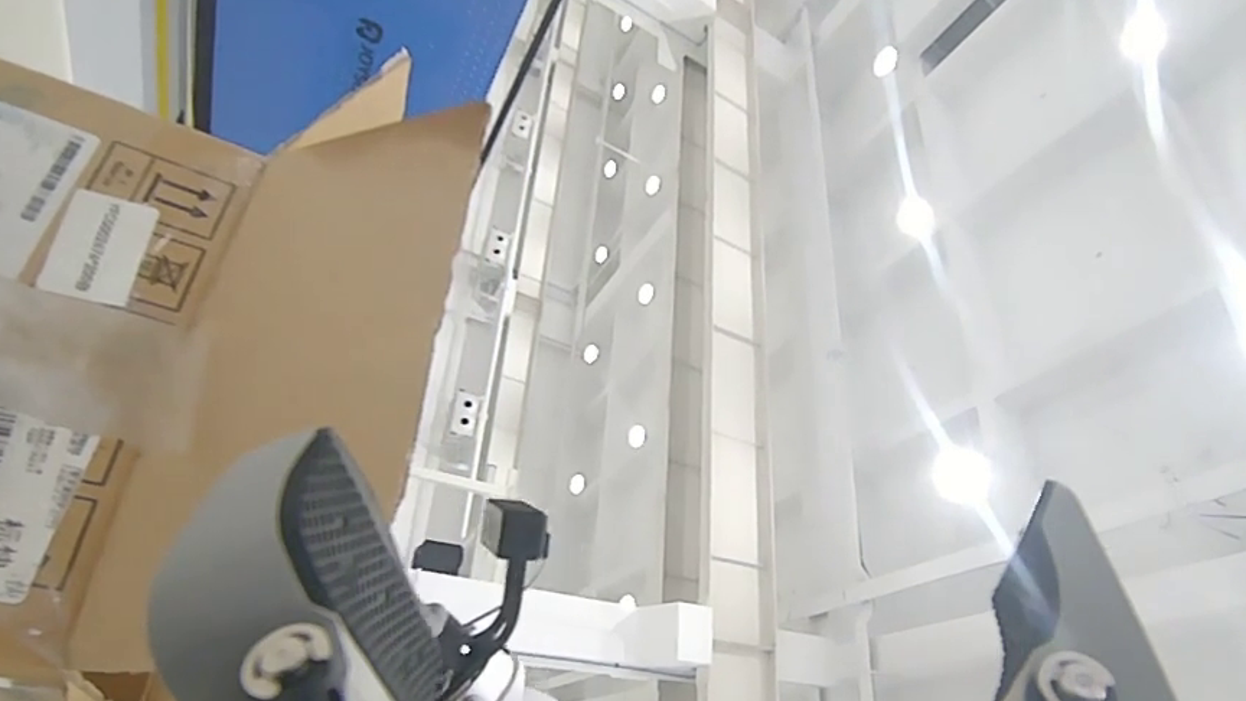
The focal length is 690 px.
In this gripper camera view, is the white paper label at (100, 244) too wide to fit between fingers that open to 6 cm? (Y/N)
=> N
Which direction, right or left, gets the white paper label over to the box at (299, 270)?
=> right
